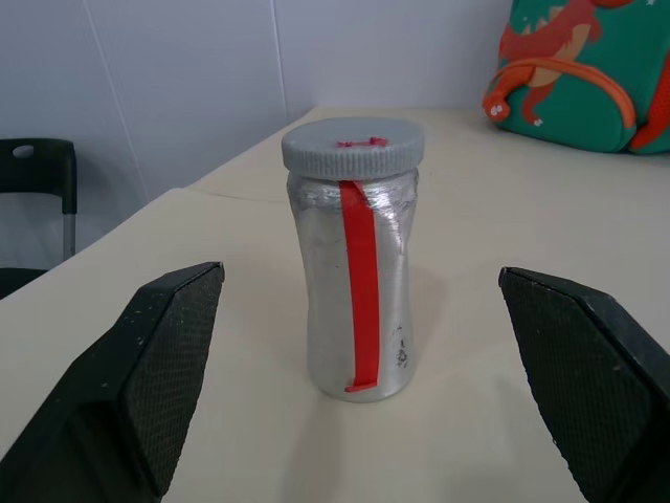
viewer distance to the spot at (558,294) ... 7.8 cm.
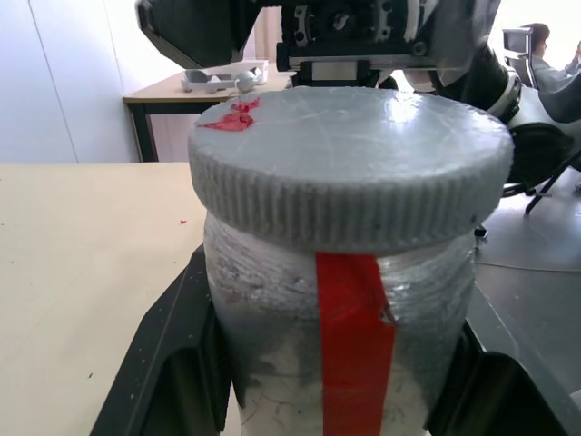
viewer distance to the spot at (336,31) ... 12.6 cm.
